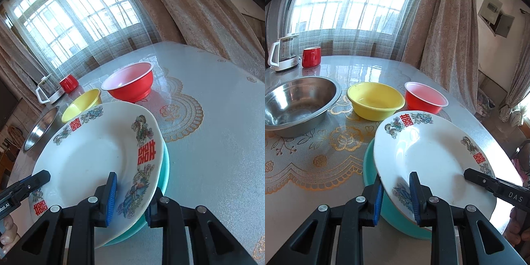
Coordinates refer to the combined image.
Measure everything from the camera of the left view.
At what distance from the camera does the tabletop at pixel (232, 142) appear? 116 mm.
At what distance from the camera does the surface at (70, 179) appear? 153 mm.
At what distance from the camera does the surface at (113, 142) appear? 166 mm.
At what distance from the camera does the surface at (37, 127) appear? 341 mm.
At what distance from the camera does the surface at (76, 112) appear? 308 mm.
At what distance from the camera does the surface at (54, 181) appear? 151 mm.
